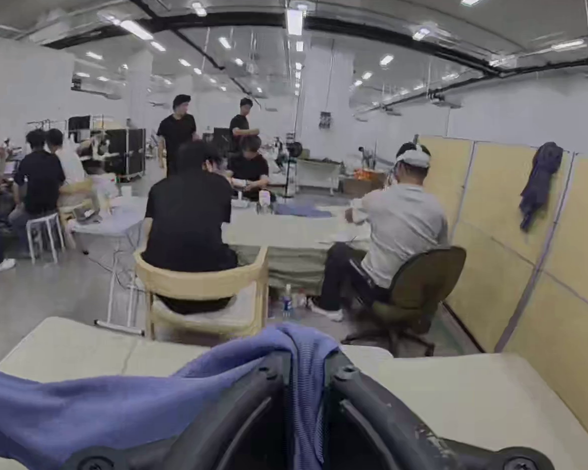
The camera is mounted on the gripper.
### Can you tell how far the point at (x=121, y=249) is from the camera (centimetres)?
approximately 166.4 cm

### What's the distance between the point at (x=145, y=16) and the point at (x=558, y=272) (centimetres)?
approximately 750.0 cm

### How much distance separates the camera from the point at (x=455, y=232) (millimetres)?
approximately 2057 mm

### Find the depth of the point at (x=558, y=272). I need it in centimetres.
approximately 100.1 cm

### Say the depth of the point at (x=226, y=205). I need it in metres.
approximately 1.265 m

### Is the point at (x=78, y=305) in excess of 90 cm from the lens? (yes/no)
yes

